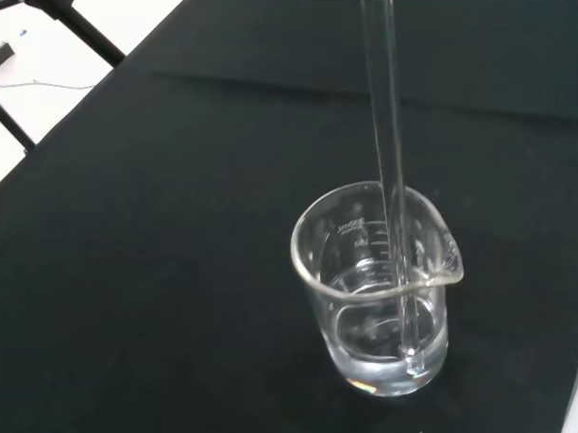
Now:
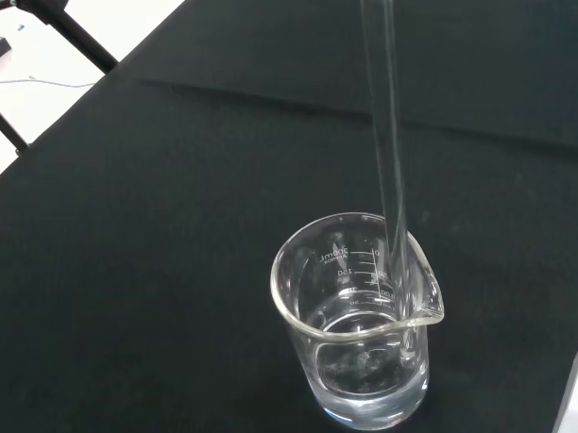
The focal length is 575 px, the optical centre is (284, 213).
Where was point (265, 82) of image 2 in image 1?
[273, 68]
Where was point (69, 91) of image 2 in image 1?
[73, 93]
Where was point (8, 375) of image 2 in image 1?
[33, 359]
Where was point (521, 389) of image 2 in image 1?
[539, 351]
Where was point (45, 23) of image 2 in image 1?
[54, 18]
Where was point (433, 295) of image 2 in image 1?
[452, 255]
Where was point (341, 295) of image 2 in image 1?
[359, 267]
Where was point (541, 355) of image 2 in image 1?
[557, 318]
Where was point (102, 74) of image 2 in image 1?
[110, 69]
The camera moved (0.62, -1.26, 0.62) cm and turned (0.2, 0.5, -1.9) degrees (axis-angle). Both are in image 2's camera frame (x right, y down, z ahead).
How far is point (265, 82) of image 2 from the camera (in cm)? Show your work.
Same point in image 1: (273, 68)
Lens distortion: small
With the camera's turn undone = (273, 68) rotated by (-0.2, -0.5, 1.9) degrees = (273, 70)
Disparity in y = 70 - 82 = -12 px
Pixels from centre = 70 - 213 = -143 px
Depth = (focal length × move down - pixels from centre × move ahead) / disparity = (575 × (-1.26) - (-143) × 0.62) / (-12) = (-724.5 - (-88.66)) / (-12) = -635.84 / (-12) = 53.0 cm
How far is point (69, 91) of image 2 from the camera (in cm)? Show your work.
Same point in image 1: (73, 93)
Lens distortion: small
With the camera's turn undone = (73, 93) rotated by (-0.2, -0.5, 1.9) degrees = (72, 88)
Disparity in x = 72 - 69 = 3 px, too small to triangulate
Depth ≈ 194.2 cm
